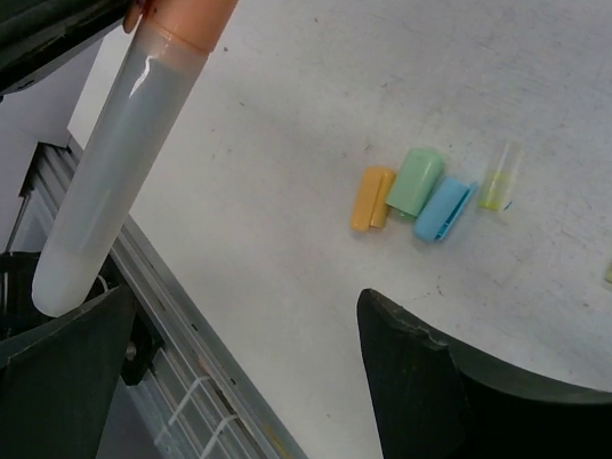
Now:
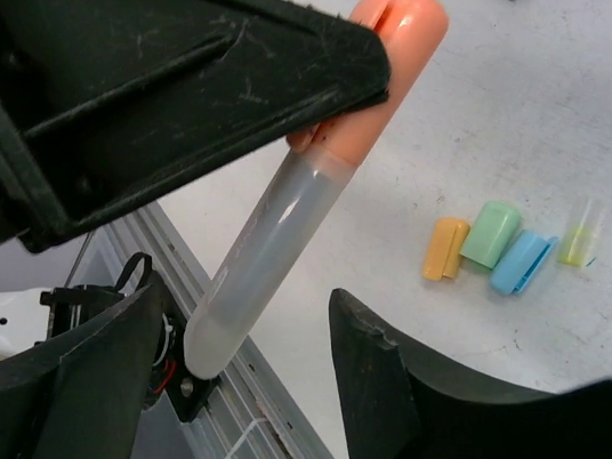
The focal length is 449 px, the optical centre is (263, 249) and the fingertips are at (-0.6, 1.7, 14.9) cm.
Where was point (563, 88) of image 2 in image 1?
[485, 28]
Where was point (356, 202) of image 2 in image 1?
[288, 154]
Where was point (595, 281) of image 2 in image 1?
[511, 224]
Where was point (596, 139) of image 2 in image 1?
[515, 81]
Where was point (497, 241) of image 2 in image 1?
[421, 189]
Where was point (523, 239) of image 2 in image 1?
[445, 185]
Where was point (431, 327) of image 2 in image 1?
[361, 277]
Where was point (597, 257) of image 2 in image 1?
[513, 201]
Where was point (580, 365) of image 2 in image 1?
[496, 307]
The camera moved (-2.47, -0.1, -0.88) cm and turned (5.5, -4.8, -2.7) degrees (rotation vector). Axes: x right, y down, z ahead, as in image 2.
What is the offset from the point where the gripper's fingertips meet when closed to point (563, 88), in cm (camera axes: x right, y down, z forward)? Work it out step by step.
Match in image 1: (485, 28)
Lens distortion: small
Without the rotation = (485, 28) rotated by (-5.5, 4.8, 2.7) degrees = (533, 82)
Disparity in x = 533 − 563 = -30 px
Pixels from centre = 533 − 263 = 270 px
Depth = (focal length × move right − pixels from centre × move ahead) / disparity = (449 × (-2.47) − 270 × (-0.88)) / (-30) = (-1109.03 − (-237.6)) / (-30) = -871.43 / (-30) = 29.0 cm
Right of the camera ≈ 19.7 cm
Down from the camera ≈ -10.6 cm
Offset = (right, down, depth) − fingertips = (19.7, -10.6, 29.0) − (-0.6, 1.7, 14.9) = (20.3, -12.3, 14.1) cm
Would the fingertips close on that exact spot? no
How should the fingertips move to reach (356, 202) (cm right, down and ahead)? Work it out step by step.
Match in image 1: (288, 154)
Lens distortion: small
Without the rotation = (288, 154) rotated by (-5.5, 4.8, 2.7) degrees = (329, 200)
Disparity in x = 329 − 356 = -27 px
Pixels from centre = 329 − 263 = 66 px
Depth = (focal length × move right − pixels from centre × move ahead) / disparity = (449 × (-2.47) − 66 × (-0.88)) / (-27) = (-1109.03 − (-58.08)) / (-27) = -1050.95 / (-27) = 38.9 cm
Right of the camera = (x − centre x) × depth / focal length = (356 − 263) × 38.9 / 449 = 8.1 cm
Down from the camera = (y − centre y) × depth / focal length = (202 − 249) × 38.9 / 449 = -4.1 cm
Offset = (right, down, depth) − fingertips = (8.1, -4.1, 38.9) − (-0.6, 1.7, 14.9) = (8.7, -5.8, 24.0) cm
Would the fingertips close on that exact spot? no
